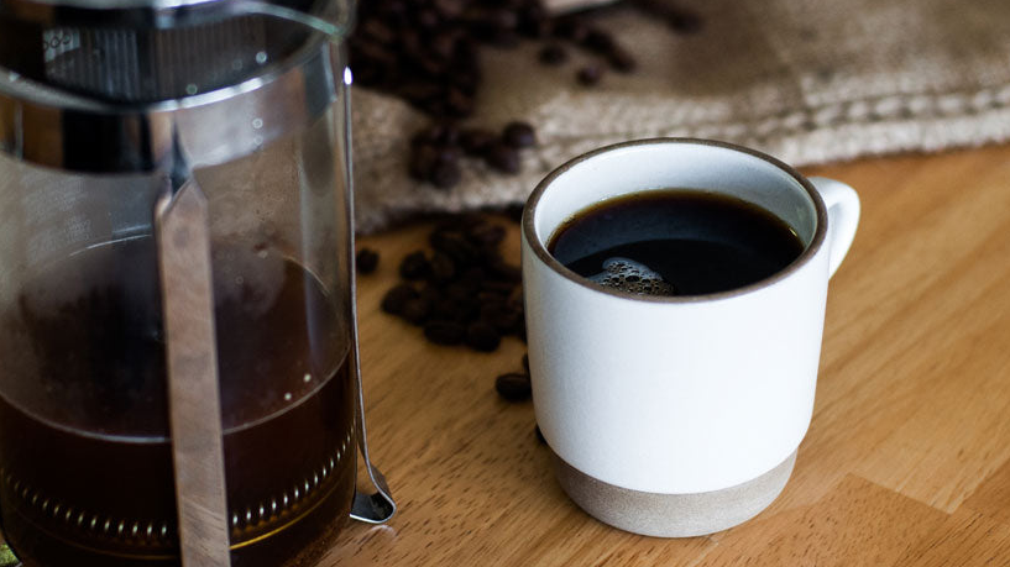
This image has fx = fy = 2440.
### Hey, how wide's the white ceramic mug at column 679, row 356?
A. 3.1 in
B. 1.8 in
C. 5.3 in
A. 3.1 in

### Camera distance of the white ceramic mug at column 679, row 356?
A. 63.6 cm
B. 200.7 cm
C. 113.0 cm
A. 63.6 cm

